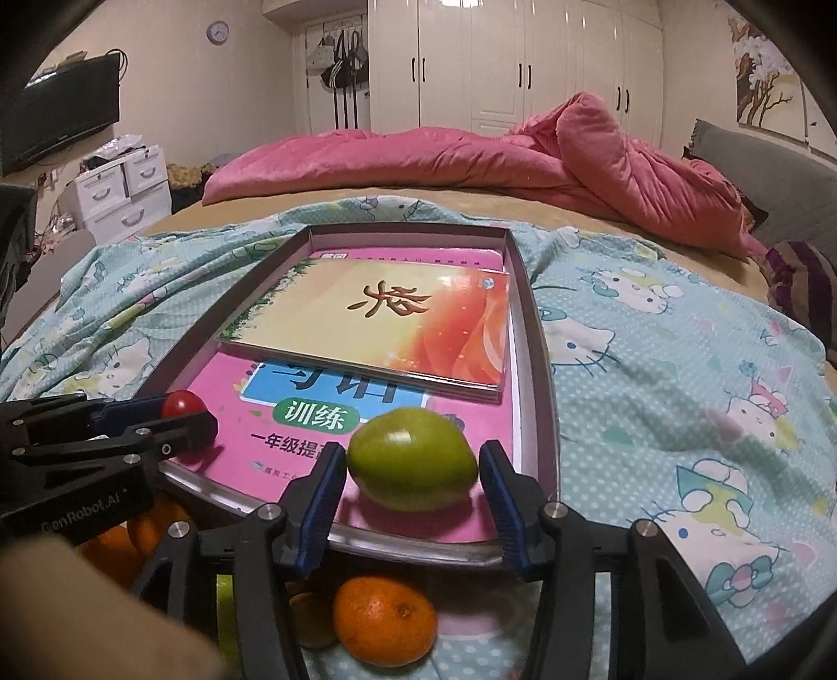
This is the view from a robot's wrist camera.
Before the grasp: does the green fruit fit within a 8 centimeters grip aperture? -> yes
Which sits further from the lens, the green fruit or the tomato? -> tomato
Quick check: how far is the green fruit at (412, 466) from the tomato at (182, 402) (centimetres)? -> 12.7
